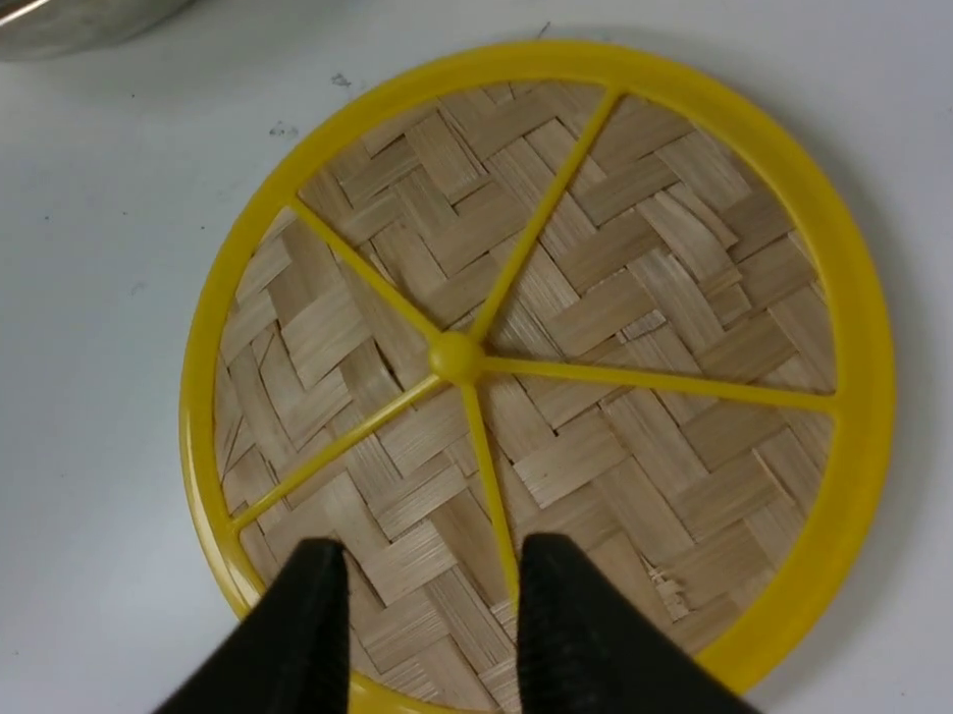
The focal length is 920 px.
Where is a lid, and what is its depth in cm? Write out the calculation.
Location: (624, 317)
Opposite edges: (184, 409), (888, 340)
Apparent span = √((888 − 184)² + (409 − 340)²) = 707 px
Physical span ≈ 22.5 cm
Distance = focal length × physical span ÷ apparent span = 920 × 22.5 ÷ 707 = 29.3 cm
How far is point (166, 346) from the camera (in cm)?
34.9
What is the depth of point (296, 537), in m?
0.301
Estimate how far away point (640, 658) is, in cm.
8.4
